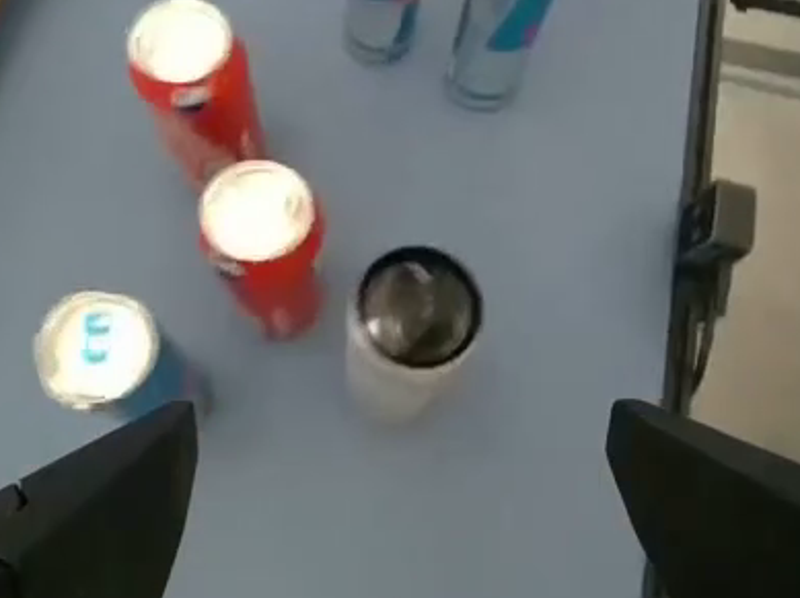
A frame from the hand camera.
1. To make the silver can seen at column 414, row 307 bump the red can seen at column 182, row 44 by a sideways shove, should the shove go leftward or rightward, as the camera sees it?
A. leftward
B. rightward
A
2. Consider two statements: the red can seen at column 182, row 44 is to the right of the silver can seen at column 414, row 307, and the red can seen at column 182, row 44 is to the left of the silver can seen at column 414, row 307. Which statement holds, the second claim or the first claim?
A. the second claim
B. the first claim
A
